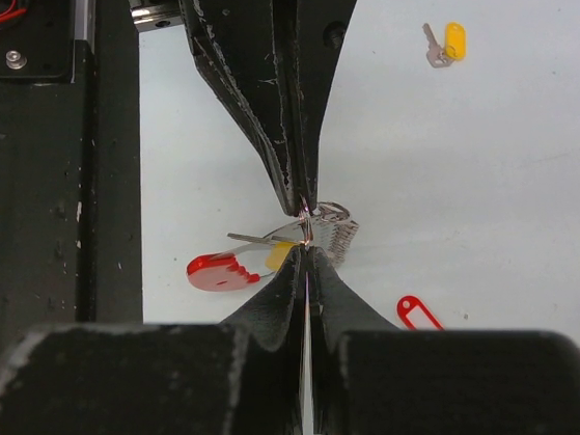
Q: If I'm looking through this camera, how far away is point (427,39)?
A: Approx. 40.0 centimeters
Q: If I'm looking through this camera, how far away is point (118,296)?
A: Approx. 29.9 centimeters
Q: If I'm looking through this camera, how far away is point (164,72)?
A: Approx. 34.8 centimeters
Q: If I'm looking through this camera, how far away is point (410,56)?
A: Approx. 39.1 centimeters
Q: If I'm looking through this camera, how far away is point (468,34)?
A: Approx. 41.1 centimeters
Q: If I'm looking through this camera, how far away is point (406,114)?
A: Approx. 37.1 centimeters
Q: What depth would a depth sensor at the camera report for point (374,47)?
A: Approx. 38.8 centimeters
